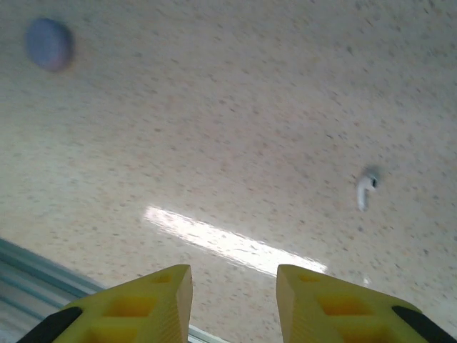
Tell me how wide the pale purple round case at pixel x=49, y=43 is. Use a full sentence.
In reality, the pale purple round case at pixel x=49, y=43 is 1.9 inches wide.
